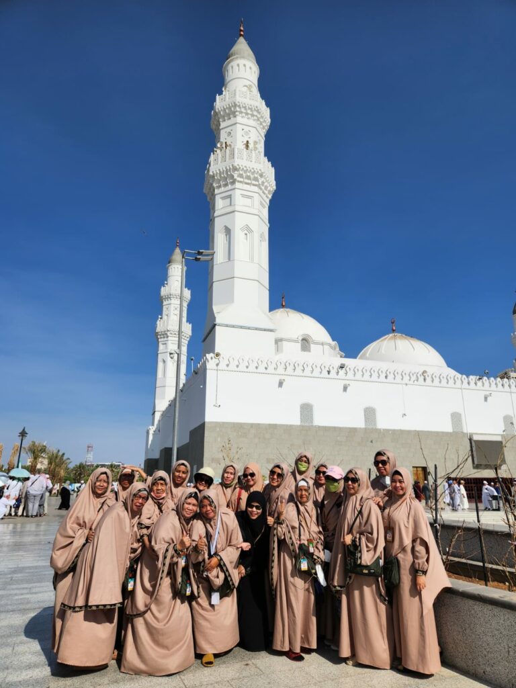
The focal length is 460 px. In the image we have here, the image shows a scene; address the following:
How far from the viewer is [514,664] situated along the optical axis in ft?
9.68

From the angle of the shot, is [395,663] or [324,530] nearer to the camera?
[395,663]

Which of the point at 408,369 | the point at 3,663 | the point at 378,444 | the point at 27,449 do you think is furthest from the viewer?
the point at 27,449

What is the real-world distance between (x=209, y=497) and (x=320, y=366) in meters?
13.3

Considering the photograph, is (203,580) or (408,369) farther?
(408,369)

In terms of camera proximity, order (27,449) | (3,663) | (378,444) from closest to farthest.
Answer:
1. (3,663)
2. (378,444)
3. (27,449)

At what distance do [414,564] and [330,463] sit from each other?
12.2m

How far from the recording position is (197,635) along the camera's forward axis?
3490 mm

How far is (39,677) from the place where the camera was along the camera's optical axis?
3174 millimetres

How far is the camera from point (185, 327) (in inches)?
1126

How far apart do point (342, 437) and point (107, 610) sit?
13.2 metres

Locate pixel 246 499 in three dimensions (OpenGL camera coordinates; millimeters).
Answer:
(-97, -1365, -4059)

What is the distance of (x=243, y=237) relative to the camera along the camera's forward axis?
1797 cm

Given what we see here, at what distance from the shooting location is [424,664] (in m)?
3.24

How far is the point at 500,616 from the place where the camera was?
305 centimetres

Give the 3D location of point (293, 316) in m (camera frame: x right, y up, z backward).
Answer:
(1.73, 1.34, -22.70)

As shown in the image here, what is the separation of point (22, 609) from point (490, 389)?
18.3 m

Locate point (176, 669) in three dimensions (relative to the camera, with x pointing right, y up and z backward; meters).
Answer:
(-0.58, -2.31, -3.28)

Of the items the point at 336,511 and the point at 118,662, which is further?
the point at 336,511

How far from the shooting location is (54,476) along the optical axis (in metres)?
29.0

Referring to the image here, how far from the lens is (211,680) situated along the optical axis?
317cm

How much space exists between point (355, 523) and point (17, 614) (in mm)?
3454

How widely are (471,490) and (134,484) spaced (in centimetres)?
1713
